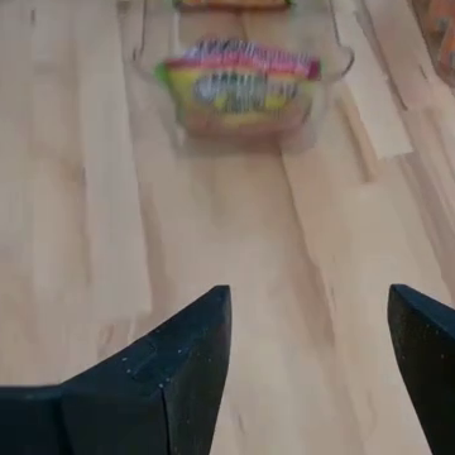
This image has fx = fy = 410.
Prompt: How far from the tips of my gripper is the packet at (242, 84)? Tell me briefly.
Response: 10.4 inches.

